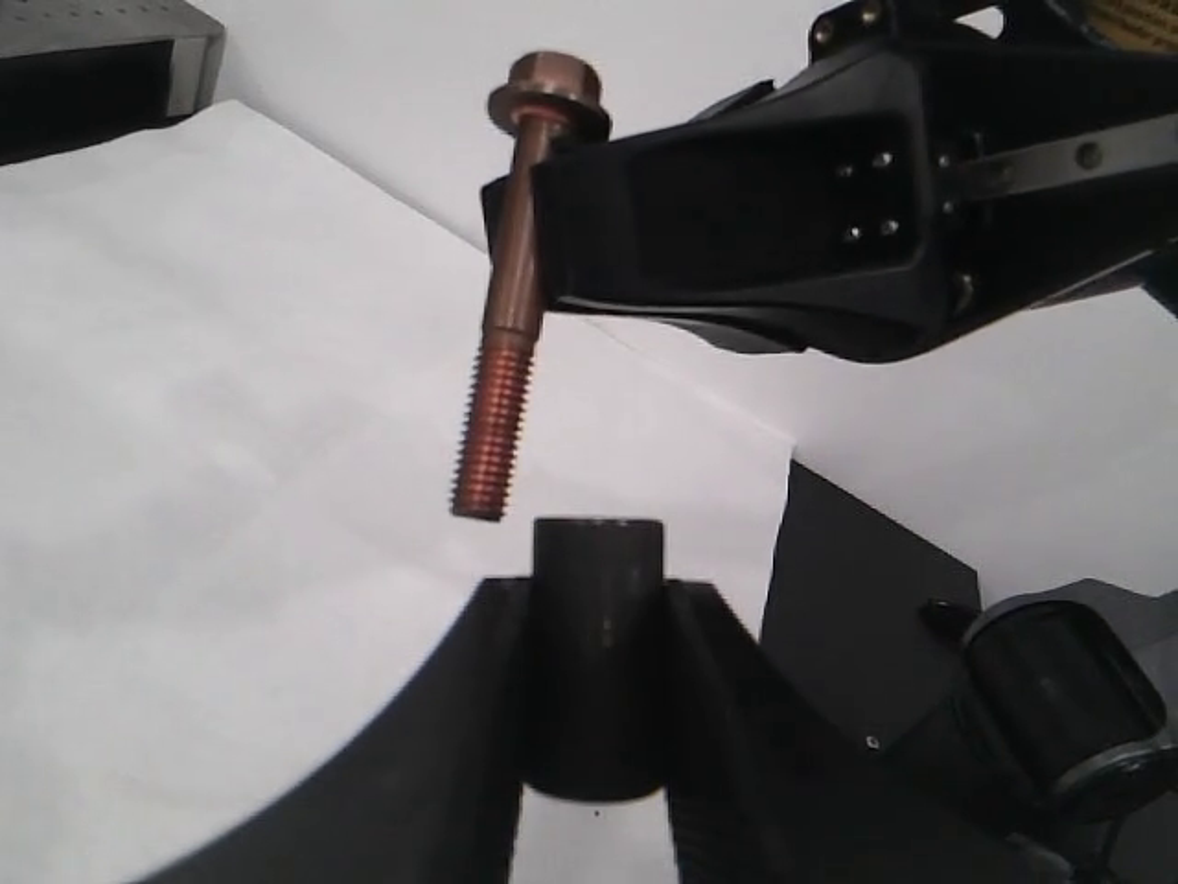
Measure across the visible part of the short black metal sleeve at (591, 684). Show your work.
True size: about 3.1 cm
Endpoints: (591, 520), (591, 802)
Size in pixels = 802 - 520 = 282 px
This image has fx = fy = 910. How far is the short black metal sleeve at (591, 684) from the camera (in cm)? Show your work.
Distance from the camera = focal length * true size / size in pixels = 910 * 3.1 / 282 = 10.0 cm
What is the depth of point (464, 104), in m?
0.720
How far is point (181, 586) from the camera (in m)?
0.420
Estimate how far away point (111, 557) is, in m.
0.416
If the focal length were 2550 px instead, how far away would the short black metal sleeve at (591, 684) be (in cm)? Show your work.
Distance from the camera = focal length * true size / size in pixels = 2550 * 3.1 / 282 = 28.0 cm
